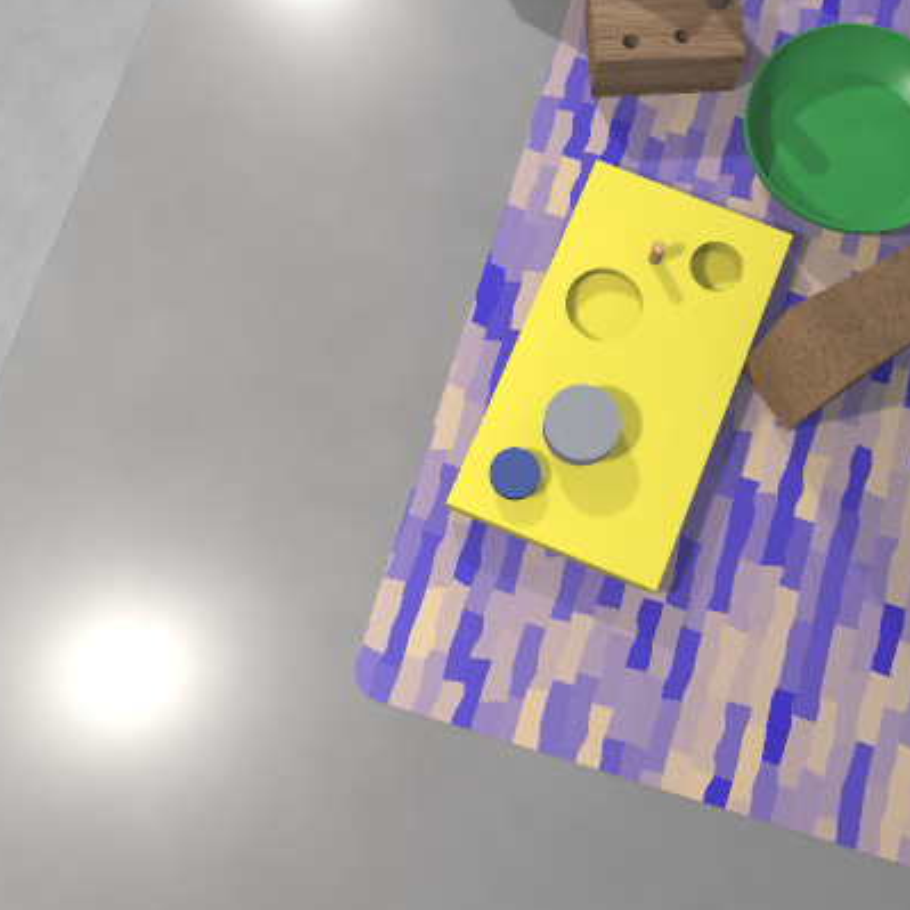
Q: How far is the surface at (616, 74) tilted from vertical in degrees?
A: 0
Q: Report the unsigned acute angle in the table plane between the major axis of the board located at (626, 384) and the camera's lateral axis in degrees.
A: 67
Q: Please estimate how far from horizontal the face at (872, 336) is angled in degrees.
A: 33
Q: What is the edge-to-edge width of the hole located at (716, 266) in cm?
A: 3
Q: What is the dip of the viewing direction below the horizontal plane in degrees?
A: 78
